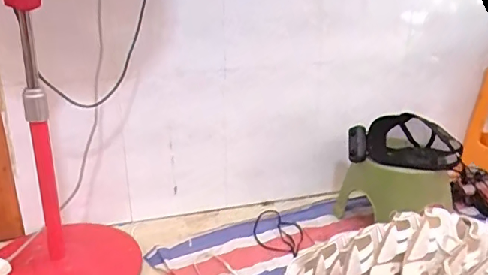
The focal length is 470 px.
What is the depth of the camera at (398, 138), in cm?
134.9
